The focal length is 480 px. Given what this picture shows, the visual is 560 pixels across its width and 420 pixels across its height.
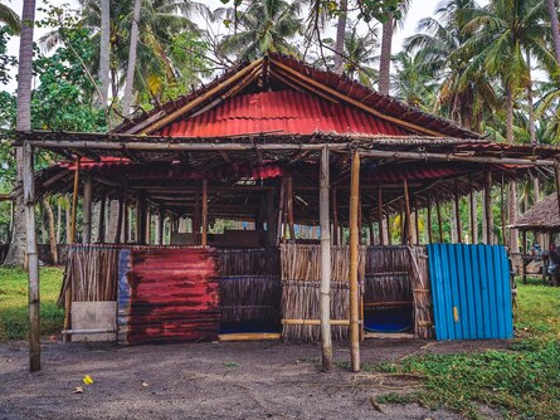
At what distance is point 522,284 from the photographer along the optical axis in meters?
18.2

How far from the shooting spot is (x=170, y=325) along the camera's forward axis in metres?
7.49

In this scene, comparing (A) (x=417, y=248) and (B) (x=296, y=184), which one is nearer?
(A) (x=417, y=248)

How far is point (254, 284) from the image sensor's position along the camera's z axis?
27.4ft

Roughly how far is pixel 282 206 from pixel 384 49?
755 cm

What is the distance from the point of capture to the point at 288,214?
864cm

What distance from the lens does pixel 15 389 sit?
16.8 feet

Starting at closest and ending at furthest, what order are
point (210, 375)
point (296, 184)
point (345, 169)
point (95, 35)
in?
1. point (210, 375)
2. point (345, 169)
3. point (296, 184)
4. point (95, 35)

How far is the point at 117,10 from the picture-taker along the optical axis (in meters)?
23.6

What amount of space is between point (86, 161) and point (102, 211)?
270 cm

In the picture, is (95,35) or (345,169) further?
(95,35)

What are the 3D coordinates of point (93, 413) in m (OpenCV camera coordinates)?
(-1.73, 1.88, 4.45)

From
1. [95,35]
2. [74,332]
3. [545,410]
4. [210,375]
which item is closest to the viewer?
[545,410]

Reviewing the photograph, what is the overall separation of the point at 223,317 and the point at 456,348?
12.3 ft

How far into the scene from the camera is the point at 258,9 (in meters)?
26.6

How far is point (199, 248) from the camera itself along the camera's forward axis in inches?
305

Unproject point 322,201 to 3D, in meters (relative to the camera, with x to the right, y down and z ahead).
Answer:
(0.54, -0.10, 6.05)

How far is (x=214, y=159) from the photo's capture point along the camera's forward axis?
8.14 metres

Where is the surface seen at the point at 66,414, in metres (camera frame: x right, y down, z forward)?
(-1.96, 1.88, 4.40)

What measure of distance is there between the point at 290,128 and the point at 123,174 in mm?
3375

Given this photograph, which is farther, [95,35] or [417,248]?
[95,35]

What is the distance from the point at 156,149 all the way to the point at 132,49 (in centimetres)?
1548

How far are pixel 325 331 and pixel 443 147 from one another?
2.84 metres
